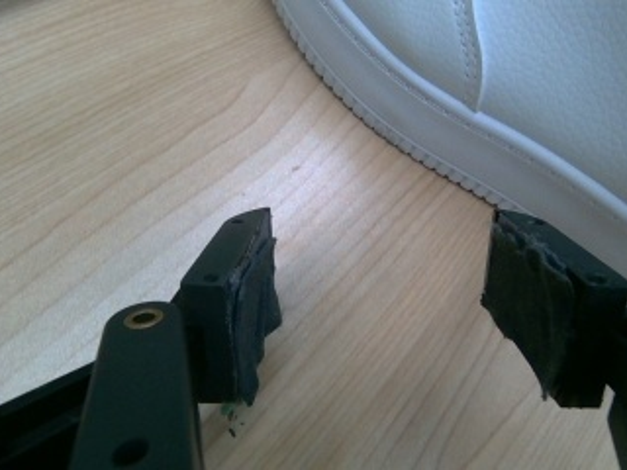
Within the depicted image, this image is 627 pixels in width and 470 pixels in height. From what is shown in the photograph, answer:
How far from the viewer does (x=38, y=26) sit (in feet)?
0.481

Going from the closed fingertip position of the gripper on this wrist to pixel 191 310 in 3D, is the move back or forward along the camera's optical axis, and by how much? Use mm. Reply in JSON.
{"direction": "back", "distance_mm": 40}

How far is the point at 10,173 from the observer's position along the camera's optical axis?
5.01 inches

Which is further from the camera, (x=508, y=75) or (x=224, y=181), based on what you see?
(x=224, y=181)

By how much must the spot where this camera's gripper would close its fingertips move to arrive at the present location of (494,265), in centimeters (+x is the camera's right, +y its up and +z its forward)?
(2.5, -0.5, -1.6)

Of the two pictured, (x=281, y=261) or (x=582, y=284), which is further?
(x=281, y=261)

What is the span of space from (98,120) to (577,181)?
0.485ft

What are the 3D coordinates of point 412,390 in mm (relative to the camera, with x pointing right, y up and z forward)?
(29, -46, 123)

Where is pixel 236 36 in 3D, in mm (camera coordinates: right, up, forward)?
(-28, 74, 159)

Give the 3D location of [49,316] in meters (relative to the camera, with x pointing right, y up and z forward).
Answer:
(-0.069, -0.021, 0.116)

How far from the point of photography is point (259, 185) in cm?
13.9

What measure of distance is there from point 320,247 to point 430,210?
4.2 cm

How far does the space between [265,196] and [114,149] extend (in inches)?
1.91

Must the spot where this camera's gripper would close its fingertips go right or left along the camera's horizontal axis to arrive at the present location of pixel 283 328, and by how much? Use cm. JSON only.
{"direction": "left", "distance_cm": 2.5}

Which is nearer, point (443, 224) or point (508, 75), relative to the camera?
point (508, 75)

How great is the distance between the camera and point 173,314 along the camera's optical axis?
0.067 m

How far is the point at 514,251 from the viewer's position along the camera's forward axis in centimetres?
8.6

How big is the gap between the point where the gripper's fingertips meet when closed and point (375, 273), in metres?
0.026

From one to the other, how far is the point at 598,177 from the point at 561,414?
0.241ft

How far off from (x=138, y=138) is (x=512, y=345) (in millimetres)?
137

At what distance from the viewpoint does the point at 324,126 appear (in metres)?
0.151

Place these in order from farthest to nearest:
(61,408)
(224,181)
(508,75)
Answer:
(224,181) > (508,75) > (61,408)

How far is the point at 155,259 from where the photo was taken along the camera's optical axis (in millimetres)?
125

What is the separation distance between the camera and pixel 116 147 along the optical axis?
135mm

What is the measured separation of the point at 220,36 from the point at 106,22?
38 millimetres

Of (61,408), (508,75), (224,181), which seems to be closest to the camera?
(61,408)

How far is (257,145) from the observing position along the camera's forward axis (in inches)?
5.66
